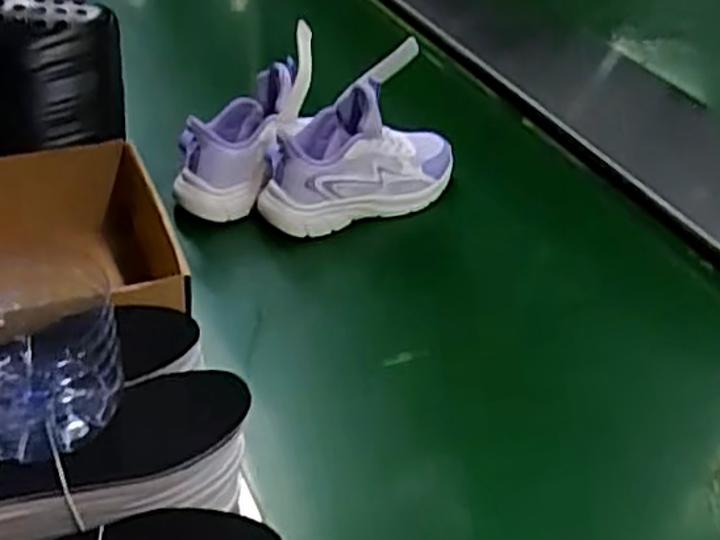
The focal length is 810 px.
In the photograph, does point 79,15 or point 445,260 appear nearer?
point 79,15

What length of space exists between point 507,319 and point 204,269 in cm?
31.1

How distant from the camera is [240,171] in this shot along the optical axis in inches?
33.87

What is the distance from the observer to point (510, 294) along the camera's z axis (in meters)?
0.799

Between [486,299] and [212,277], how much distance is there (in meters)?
0.276

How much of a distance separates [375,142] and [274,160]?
11.1cm

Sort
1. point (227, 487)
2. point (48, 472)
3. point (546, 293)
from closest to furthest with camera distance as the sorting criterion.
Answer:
point (48, 472), point (227, 487), point (546, 293)

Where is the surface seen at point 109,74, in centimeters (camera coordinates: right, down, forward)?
(-25.0, -19.5, 79.8)

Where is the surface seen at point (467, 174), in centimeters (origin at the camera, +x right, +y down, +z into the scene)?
(13.2, -11.7, 98.6)

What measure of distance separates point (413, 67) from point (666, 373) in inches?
16.16

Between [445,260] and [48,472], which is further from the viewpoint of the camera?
[445,260]

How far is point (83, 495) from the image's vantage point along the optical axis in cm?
47.7

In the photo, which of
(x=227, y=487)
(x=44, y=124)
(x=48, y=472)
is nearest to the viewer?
(x=48, y=472)

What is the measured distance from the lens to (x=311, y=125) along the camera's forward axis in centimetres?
87.8

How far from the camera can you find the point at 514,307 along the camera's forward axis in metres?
0.788

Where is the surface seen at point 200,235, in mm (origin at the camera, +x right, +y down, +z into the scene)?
(-172, -38, 864)

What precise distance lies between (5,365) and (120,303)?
0.302 feet

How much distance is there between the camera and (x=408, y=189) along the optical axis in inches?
35.31

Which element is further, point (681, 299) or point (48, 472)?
point (681, 299)

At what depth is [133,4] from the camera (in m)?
1.585

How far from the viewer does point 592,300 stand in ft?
2.685

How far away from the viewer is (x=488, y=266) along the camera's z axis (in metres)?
0.821

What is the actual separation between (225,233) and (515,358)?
335 mm
